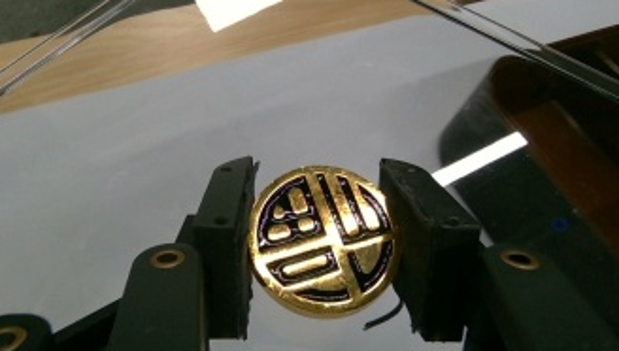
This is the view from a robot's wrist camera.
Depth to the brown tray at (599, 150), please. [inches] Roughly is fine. 12
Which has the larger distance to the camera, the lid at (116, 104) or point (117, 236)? lid at (116, 104)
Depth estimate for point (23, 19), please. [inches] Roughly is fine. 46
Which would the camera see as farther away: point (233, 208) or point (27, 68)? point (27, 68)
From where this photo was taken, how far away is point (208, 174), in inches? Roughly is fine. 10
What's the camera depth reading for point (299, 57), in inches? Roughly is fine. 12
